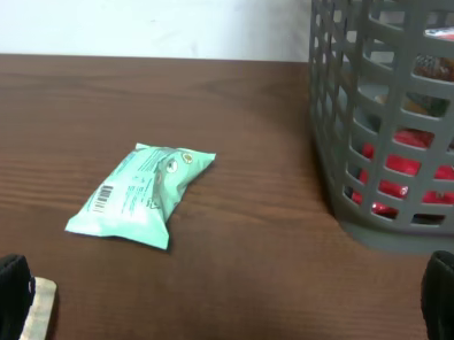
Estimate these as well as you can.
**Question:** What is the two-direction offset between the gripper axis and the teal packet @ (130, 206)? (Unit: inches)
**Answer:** Left 2.4 inches, down 3.9 inches.

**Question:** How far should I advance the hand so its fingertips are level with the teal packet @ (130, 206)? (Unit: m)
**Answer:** 0.170 metres.

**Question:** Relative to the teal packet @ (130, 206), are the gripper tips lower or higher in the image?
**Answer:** Lower.

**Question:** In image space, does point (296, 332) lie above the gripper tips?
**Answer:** No.

